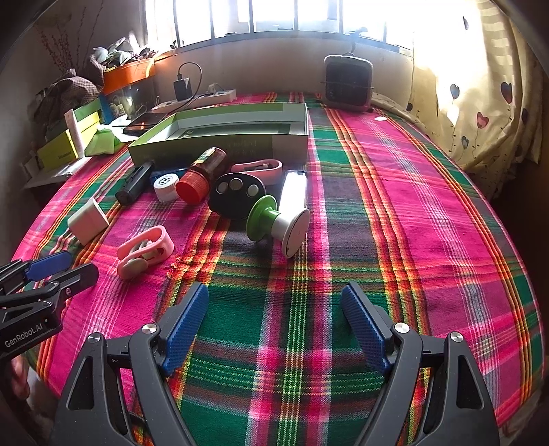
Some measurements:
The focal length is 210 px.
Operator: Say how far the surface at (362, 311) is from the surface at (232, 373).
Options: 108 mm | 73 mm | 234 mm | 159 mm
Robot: 73 mm
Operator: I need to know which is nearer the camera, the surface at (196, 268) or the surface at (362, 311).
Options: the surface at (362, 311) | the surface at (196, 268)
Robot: the surface at (362, 311)
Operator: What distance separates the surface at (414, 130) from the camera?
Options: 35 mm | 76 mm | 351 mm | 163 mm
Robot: 351 mm
